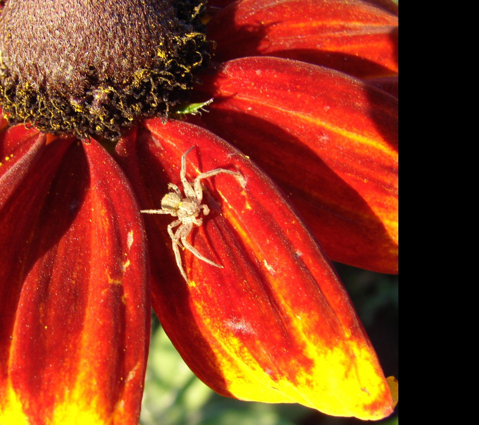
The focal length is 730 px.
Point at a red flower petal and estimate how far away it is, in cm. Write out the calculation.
Pixel: (253, 289)
Endpoints: (140, 128), (346, 415)
Size in the image = sqrt((346 - 140)^2 + (415 - 128)^2) = 353 px
True size ≈ 3.5 cm
Depth = focal length * true size / size in the image = 730 * 3.5 / 353 = 7.2 cm
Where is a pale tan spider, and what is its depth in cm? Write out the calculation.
Pixel: (187, 209)
Endpoints: (181, 275), (194, 146)
Size in the image = sqrt((194 - 181)^2 + (275 - 146)^2) = 130 px
True size ≈ 1.3 cm
Depth = focal length * true size / size in the image = 730 * 1.3 / 130 = 7.3 cm
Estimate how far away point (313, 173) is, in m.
0.080
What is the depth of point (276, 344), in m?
0.069
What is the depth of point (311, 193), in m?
0.080
